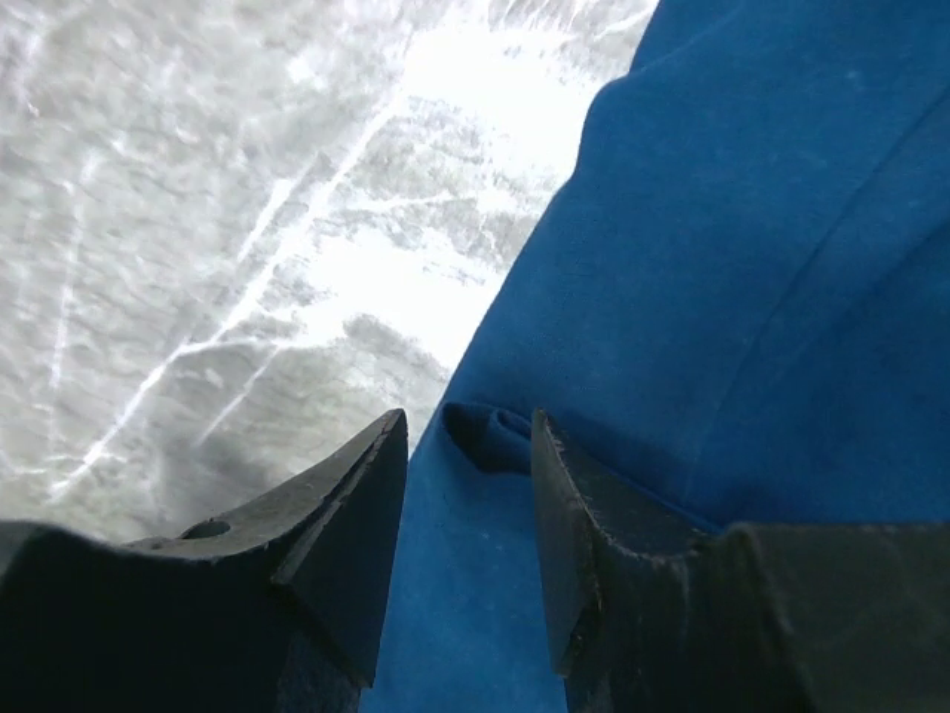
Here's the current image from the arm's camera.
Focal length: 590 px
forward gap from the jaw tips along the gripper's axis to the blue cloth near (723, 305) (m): 0.015
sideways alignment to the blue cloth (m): right 0.061
